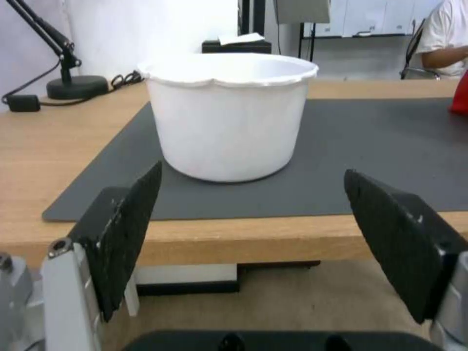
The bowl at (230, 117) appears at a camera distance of twenty-three centimetres.
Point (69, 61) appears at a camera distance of sixty centimetres.
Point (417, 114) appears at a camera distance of forty-nine centimetres.
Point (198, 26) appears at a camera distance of seventy-five centimetres.
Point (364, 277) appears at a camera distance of one hundred seventeen centimetres.
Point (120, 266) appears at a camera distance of nine centimetres.
